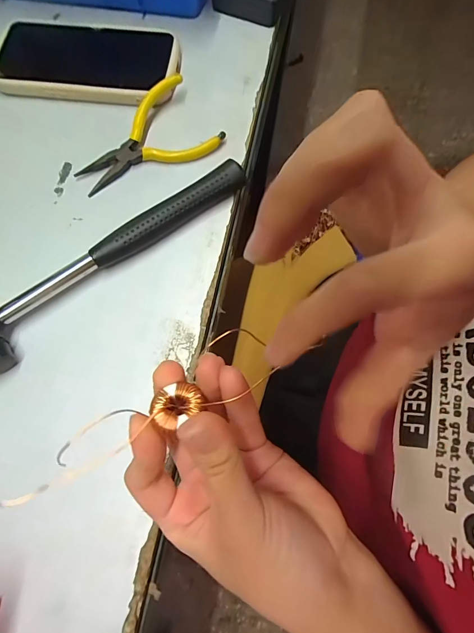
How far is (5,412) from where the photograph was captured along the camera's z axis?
0.209 metres

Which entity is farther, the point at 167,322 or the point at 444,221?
the point at 167,322

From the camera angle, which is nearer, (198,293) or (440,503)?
(440,503)

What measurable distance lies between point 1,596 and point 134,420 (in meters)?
0.162

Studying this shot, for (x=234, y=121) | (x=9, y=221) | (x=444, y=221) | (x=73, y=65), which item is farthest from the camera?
(x=73, y=65)

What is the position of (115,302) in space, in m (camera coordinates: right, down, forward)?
(-0.090, -0.010, 0.235)

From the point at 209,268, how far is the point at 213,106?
0.152 meters

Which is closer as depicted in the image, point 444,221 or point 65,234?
point 444,221

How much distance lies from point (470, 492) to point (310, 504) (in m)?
0.076

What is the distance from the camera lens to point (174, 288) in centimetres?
24.2

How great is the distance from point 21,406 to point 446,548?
10.15 inches

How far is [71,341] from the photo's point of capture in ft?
0.750

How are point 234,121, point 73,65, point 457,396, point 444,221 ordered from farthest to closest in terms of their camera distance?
point 73,65 > point 234,121 > point 457,396 > point 444,221

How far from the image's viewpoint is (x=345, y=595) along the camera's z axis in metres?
0.136

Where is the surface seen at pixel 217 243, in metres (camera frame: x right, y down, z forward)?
(-0.016, -0.058, 0.256)

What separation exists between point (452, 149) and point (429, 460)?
1535 millimetres

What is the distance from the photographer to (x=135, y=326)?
0.768 ft

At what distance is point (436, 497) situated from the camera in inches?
6.36

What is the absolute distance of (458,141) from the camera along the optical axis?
1297mm

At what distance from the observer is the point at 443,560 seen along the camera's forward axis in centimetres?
15.2

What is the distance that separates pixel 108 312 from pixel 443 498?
0.755ft

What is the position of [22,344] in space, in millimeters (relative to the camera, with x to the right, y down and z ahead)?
(-155, 20, 225)

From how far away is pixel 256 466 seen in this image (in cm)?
16.0
